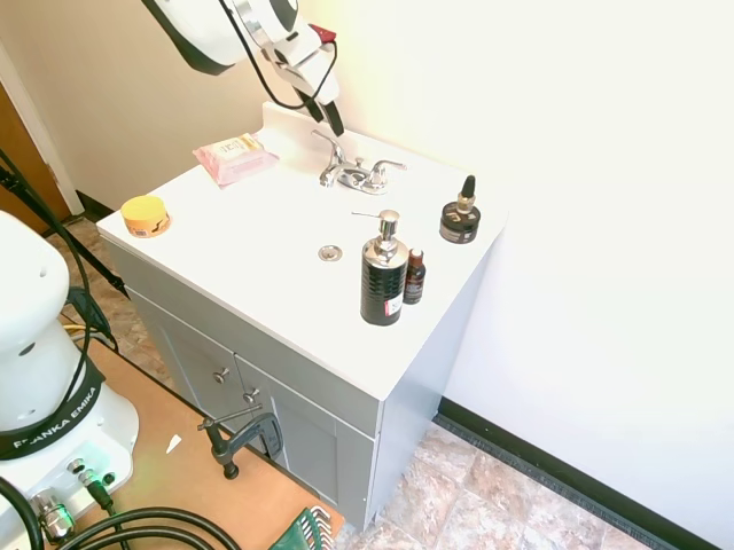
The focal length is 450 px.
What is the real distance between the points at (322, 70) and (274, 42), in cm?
8.7
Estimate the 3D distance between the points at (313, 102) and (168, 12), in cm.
35.1
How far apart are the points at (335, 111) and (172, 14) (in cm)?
30.9
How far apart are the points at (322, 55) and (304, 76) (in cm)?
4.4
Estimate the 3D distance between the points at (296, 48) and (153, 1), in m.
0.214
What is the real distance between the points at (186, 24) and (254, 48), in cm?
9.3
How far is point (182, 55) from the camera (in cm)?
64.0
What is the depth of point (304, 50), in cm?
70.3
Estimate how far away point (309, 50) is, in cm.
70.7
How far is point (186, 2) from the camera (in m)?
0.614
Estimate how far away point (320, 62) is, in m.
0.720
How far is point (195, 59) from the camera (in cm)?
64.1
